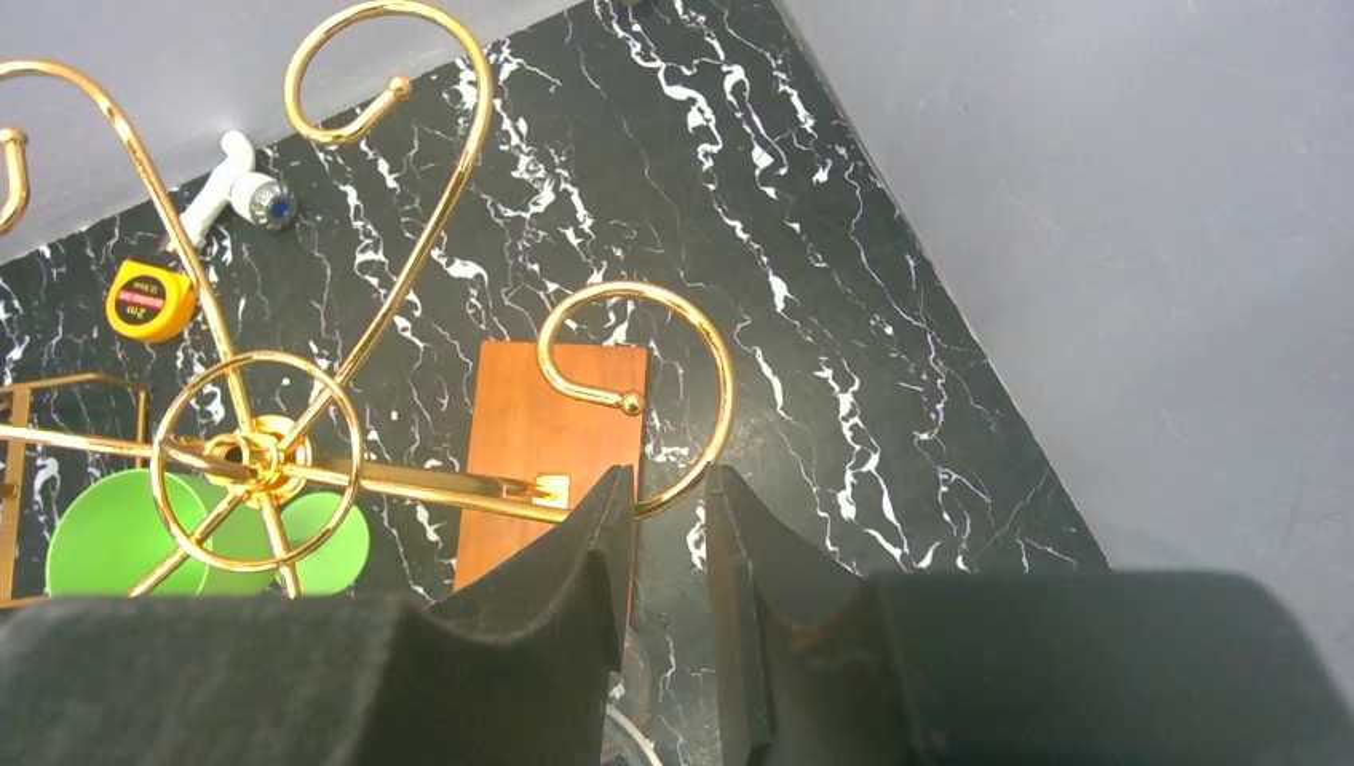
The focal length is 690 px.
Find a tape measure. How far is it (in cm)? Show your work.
Position in the image: (152, 299)
Endpoints: (109, 292), (190, 316)
Size in the image = sqrt((190 - 109)**2 + (316 - 292)**2) = 84 px
True size ~ 6.1 cm
Distance = focal length * true size / size in the image = 690 * 6.1 / 84 = 50.1 cm
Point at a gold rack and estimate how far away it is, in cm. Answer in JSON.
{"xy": [265, 469], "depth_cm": 18.7}
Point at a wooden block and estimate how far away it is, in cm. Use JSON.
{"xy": [543, 431], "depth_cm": 48.0}
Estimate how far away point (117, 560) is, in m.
0.356
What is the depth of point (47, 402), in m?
0.525
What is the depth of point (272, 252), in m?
0.542
